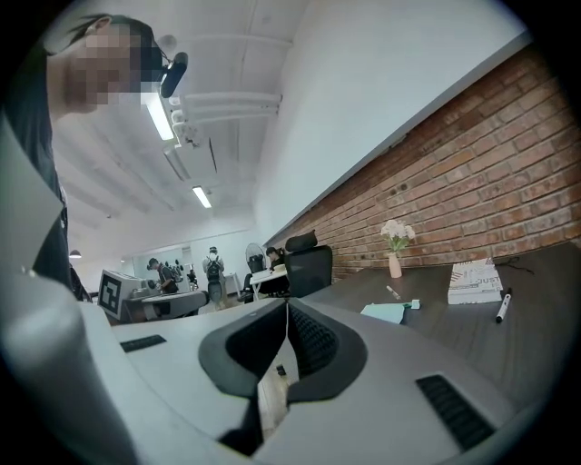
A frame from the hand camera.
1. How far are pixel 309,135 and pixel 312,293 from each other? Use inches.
~50 in
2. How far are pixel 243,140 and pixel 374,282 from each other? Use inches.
~114 in
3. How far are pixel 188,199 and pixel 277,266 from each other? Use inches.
~163 in
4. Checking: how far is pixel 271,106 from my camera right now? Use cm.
143 cm from the camera.
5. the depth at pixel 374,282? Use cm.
Approximately 65 cm.
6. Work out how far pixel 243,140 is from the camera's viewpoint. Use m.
That's 2.26 m.
